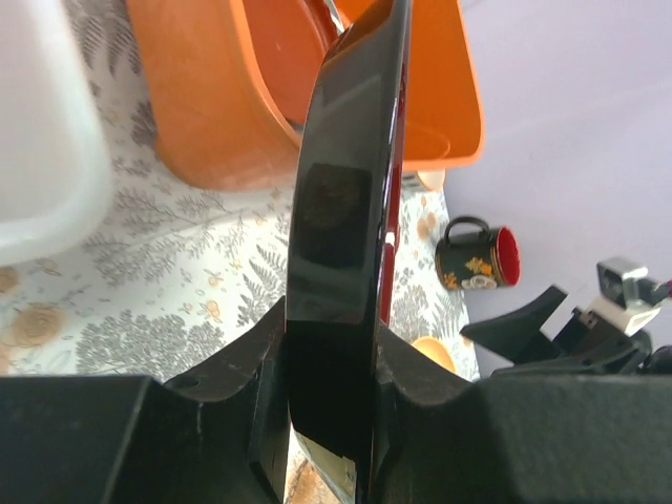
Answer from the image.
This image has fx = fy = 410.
Could you tell me how far apart point (226, 180) and point (371, 365) really are? Tell me briefly.
=> The segment joining point (226, 180) and point (371, 365) has a length of 29.4cm.
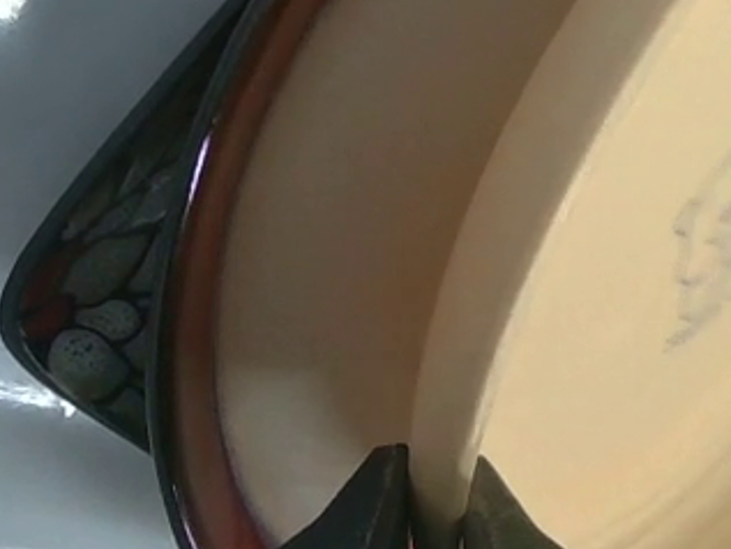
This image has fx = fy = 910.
Could you tell me how far apart point (584, 464) and point (194, 354) really are? Tell me briefly.
=> The segment joining point (584, 464) and point (194, 354) has a length of 8.2cm.
